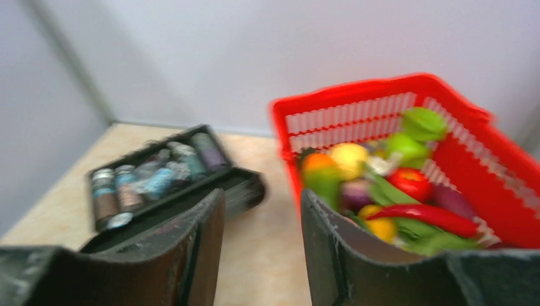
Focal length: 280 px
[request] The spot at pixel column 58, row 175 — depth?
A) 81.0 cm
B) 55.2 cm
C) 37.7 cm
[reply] A)
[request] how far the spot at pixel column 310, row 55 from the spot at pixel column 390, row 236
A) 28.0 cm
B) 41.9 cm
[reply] B)
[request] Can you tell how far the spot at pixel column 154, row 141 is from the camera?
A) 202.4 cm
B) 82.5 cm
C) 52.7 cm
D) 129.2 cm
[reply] B)
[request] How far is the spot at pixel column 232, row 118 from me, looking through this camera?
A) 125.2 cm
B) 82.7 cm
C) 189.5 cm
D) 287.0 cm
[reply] B)
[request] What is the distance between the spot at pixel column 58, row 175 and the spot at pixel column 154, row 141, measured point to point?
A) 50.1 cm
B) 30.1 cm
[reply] B)
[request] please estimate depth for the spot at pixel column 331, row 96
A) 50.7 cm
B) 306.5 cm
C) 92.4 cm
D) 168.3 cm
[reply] A)
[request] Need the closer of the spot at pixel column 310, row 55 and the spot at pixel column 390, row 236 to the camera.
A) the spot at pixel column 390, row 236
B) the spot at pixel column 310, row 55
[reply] A)
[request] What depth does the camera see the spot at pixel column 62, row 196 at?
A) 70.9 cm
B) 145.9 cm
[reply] A)
